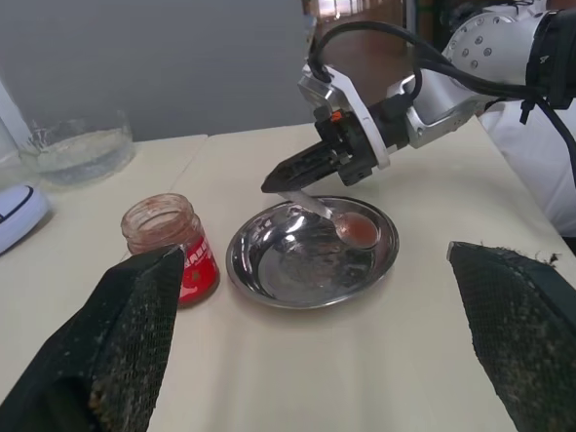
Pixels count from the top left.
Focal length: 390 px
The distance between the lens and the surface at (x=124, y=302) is 6.6 centimeters.
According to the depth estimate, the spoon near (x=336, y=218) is 34.4 centimeters from the camera.
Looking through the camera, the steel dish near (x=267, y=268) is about 32.3 centimeters away.
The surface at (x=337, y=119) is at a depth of 31.2 centimeters.
